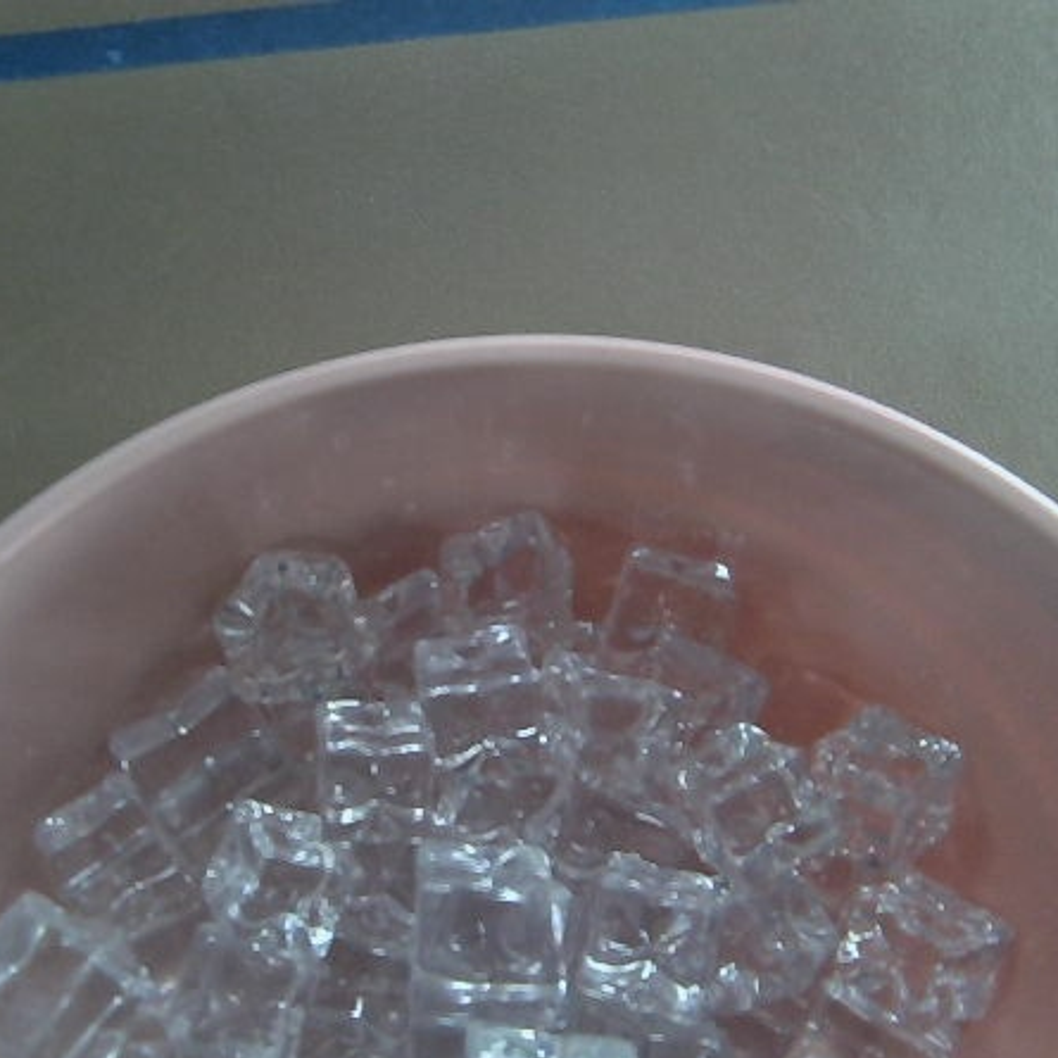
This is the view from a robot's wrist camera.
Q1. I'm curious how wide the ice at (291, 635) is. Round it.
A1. Around 2 centimeters across.

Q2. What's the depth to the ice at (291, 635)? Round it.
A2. It's 18 centimeters away.

